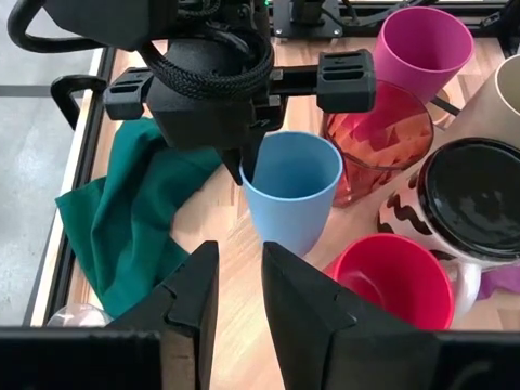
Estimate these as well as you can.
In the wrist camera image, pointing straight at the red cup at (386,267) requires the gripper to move down.
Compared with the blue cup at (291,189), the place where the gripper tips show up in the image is lower.
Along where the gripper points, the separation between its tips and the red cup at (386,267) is 17 cm.
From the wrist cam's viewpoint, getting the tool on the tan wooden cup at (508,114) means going up.
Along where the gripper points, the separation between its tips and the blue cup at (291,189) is 24 cm.
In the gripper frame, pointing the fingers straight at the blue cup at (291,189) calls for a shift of 7 cm to the right and 6 cm down.
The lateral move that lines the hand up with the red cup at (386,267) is 14 cm to the right.
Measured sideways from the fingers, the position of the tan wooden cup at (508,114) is 22 cm to the right.
